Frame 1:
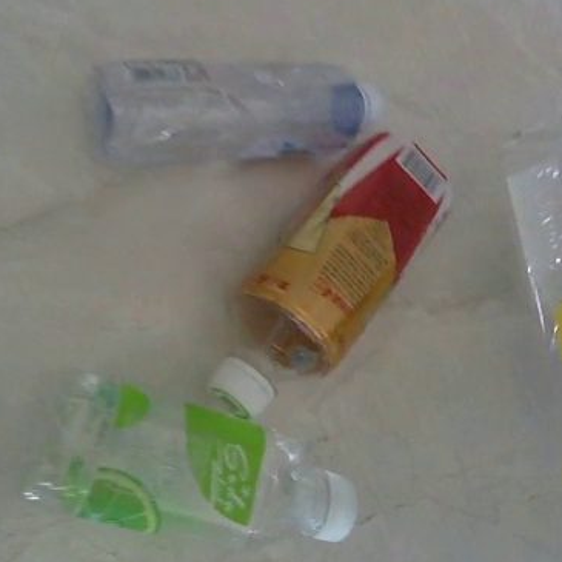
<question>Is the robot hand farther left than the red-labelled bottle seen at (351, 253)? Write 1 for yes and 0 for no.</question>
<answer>1</answer>
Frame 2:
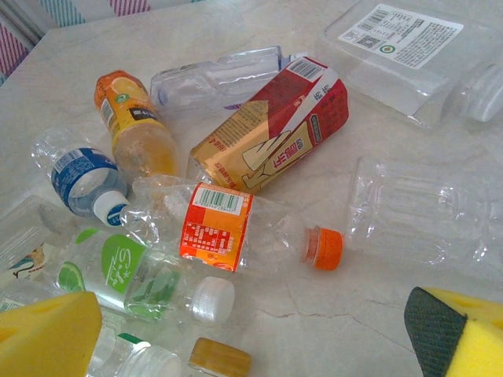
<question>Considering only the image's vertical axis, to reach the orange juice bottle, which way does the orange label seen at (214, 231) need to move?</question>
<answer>up</answer>
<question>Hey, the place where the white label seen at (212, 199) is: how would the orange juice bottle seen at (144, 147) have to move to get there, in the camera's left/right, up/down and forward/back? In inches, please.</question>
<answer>right 3.0 in, down 1.9 in and back 3.5 in</answer>
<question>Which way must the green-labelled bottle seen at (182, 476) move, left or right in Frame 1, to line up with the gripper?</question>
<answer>right</answer>
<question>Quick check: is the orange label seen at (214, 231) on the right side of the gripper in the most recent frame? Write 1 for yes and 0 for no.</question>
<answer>0</answer>
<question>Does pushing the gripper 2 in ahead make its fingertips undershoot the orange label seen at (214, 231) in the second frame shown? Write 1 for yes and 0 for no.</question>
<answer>1</answer>
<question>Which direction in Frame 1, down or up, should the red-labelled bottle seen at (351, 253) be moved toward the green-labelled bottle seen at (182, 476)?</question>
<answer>down</answer>
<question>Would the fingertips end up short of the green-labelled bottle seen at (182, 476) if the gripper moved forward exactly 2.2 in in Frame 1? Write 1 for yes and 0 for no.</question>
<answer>1</answer>
